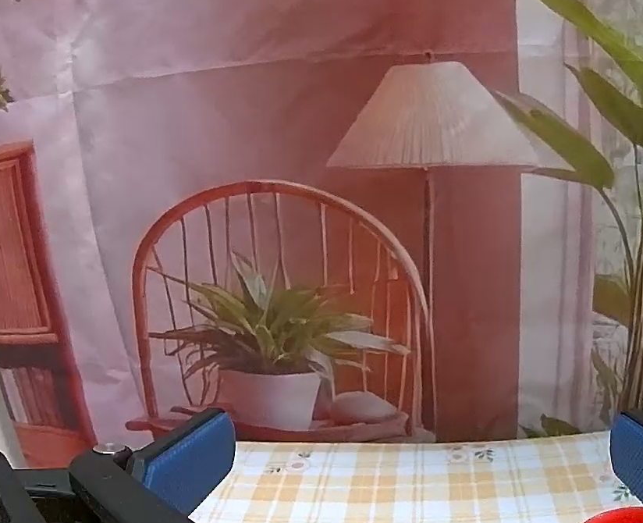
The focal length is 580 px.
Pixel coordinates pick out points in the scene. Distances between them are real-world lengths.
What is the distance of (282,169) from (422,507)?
42.2 centimetres

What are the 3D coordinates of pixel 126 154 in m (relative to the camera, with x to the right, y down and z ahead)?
(-0.267, -0.142, 0.751)

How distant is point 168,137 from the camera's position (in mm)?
732

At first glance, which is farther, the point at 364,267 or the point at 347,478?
the point at 364,267

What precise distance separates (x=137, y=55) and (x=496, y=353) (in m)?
0.61

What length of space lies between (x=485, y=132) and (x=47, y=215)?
2.037 feet

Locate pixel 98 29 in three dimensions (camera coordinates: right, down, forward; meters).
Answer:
(-0.314, -0.312, 0.715)

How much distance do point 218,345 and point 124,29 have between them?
1.466 feet

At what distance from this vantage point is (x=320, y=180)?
27.75 inches

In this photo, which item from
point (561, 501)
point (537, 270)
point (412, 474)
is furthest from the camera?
point (537, 270)

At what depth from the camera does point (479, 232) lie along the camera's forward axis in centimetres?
68.2

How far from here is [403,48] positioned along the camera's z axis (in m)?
0.64

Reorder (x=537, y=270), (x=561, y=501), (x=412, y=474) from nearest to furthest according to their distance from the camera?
(x=561, y=501), (x=412, y=474), (x=537, y=270)

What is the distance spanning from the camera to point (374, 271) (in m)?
0.72

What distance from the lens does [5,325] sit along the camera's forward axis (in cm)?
87.0

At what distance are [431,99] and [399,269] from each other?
0.688ft

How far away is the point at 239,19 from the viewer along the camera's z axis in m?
0.68

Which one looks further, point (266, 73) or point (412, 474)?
point (266, 73)

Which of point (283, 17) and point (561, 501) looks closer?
point (561, 501)

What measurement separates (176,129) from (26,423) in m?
0.59

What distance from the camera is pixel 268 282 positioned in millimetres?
754

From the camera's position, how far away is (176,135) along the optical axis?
0.73 metres

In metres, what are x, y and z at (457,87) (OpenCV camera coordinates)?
(0.152, -0.201, 0.641)
